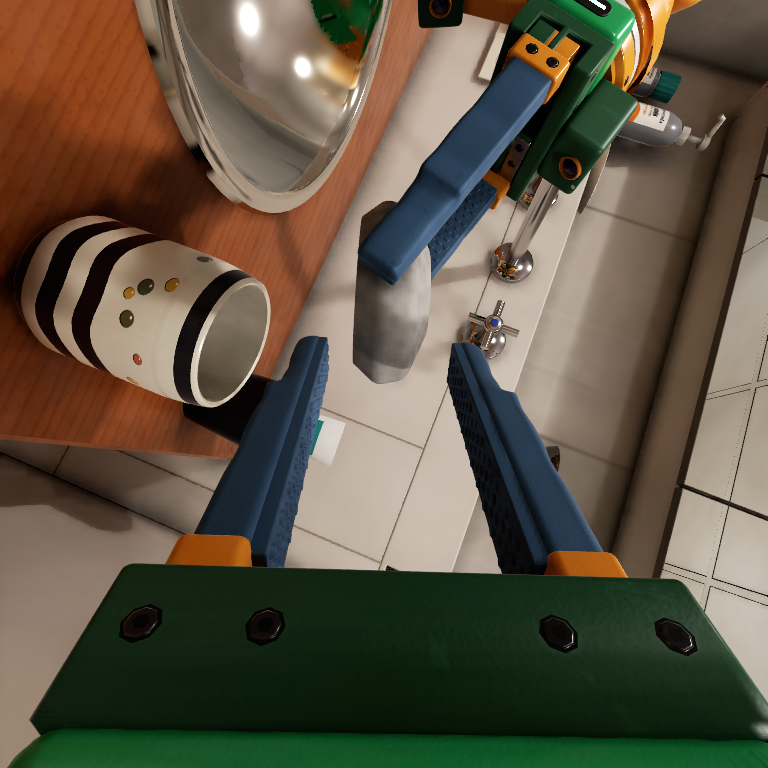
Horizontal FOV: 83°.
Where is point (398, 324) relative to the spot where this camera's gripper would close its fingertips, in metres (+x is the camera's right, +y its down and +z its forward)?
(0.004, -0.013, -0.008)

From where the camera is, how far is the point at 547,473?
98mm

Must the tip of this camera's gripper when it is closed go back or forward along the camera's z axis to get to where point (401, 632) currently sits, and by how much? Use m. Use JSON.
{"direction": "back", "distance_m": 0.114}

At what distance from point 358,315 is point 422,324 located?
0.086 feet

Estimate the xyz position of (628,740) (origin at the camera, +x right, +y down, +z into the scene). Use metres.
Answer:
(0.026, 0.038, 0.045)

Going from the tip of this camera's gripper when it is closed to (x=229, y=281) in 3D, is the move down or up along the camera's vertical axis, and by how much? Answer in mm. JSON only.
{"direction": "up", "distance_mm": 38}

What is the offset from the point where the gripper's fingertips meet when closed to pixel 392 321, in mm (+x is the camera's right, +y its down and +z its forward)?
(1, -14, -8)

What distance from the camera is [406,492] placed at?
54.7 cm

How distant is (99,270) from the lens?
0.627 ft

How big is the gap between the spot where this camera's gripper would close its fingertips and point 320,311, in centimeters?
45.0

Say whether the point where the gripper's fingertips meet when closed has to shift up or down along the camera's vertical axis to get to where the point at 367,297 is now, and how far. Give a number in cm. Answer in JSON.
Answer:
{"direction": "up", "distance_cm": 2.3}

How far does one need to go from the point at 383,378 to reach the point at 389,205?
0.237 feet

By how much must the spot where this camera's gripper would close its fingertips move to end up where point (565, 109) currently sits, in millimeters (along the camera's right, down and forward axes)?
(75, -106, 13)

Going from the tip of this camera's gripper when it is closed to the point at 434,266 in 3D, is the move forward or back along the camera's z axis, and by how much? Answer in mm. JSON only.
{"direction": "forward", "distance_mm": 51}

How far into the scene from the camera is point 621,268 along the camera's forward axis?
705 mm

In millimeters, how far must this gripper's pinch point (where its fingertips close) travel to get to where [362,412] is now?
405

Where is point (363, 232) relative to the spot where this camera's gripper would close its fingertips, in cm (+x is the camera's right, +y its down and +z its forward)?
(-1.0, -5.1, 0.4)

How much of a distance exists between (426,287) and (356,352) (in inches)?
1.50

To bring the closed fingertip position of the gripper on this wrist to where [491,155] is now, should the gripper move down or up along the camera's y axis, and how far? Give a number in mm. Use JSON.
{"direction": "up", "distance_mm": 73}

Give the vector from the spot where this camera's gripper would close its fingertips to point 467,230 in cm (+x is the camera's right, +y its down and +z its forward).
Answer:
(4.2, -7.2, 5.9)
